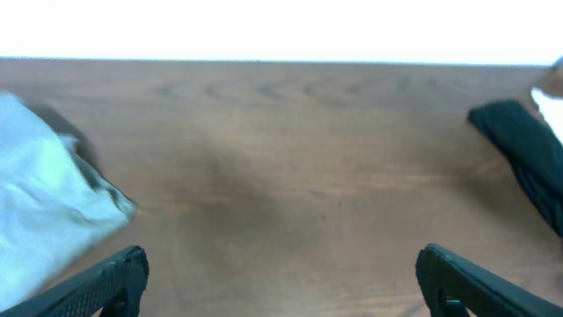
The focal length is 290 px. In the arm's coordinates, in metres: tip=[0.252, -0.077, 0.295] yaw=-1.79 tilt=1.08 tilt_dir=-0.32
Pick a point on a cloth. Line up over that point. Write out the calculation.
Cloth: at (63, 208)
Where the gripper would land: below the picture
Gap right in the picture ≈ -0.227 m
Gap up in the picture ≈ 0.124 m
Picture right, in the arm's axes = (cos(yaw), sin(yaw)) = (cos(-1.79), sin(-1.79)) = (-0.217, -0.976)
Picture up, in the arm's axes = (-sin(yaw), cos(yaw)) = (0.976, -0.217)
Move = gap right * picture right + gap up * picture up = -0.227 * (-0.217, -0.976) + 0.124 * (0.976, -0.217) = (0.170, 0.195) m
New position = tip + move = (0.252, -0.077) + (0.170, 0.195) = (0.422, 0.118) m
Distance to move = sqrt(0.170^2 + 0.195^2) = 0.259 m
Lined up already (within 0.02 m)? 0.259 >= 0.02, so no
